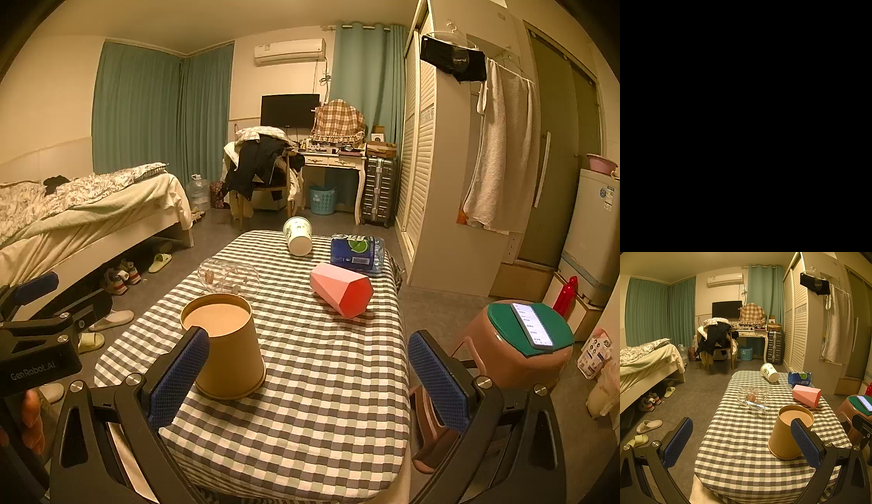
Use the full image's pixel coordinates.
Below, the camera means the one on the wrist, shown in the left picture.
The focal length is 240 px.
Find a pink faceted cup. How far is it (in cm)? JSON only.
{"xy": [341, 289], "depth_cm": 33.1}
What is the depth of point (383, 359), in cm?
27.2
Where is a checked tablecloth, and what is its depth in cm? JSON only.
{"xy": [333, 372], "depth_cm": 25.7}
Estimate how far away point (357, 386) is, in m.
0.24
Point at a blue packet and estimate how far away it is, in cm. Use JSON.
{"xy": [356, 249], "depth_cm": 46.7}
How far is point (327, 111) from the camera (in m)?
2.33
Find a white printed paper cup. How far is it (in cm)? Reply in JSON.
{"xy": [298, 235], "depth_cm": 52.4}
